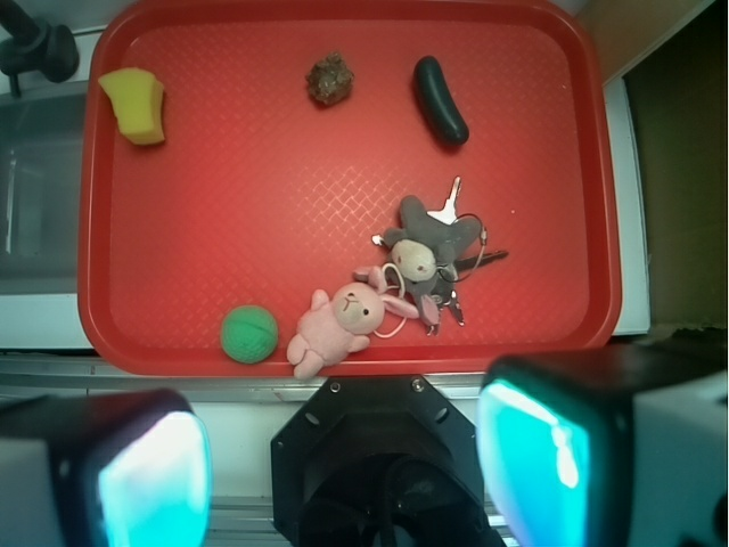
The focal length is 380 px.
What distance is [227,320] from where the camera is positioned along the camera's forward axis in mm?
264

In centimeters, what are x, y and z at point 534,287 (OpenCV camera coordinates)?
(15.0, 0.7, 29.5)

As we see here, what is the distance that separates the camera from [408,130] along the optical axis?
0.30m

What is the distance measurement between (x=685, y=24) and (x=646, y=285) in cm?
20.1

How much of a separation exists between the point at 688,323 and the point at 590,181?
0.442ft

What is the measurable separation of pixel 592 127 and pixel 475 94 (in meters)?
0.10

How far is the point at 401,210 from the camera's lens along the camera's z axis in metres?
0.28

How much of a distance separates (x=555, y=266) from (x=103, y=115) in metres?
0.38

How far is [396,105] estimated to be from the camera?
30.0cm

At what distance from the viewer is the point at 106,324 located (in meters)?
0.28

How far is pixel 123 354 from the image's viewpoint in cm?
27.3

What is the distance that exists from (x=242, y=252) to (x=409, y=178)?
0.14 meters

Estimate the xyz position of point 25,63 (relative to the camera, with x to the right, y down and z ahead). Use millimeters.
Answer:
(-260, -175, 269)

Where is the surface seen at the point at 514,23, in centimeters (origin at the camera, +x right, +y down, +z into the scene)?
(14.4, -21.9, 30.4)

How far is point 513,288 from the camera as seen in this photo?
294 mm

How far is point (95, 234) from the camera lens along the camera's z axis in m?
0.28

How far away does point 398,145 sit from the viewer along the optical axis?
298 millimetres

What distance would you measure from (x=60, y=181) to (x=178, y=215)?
0.352 feet
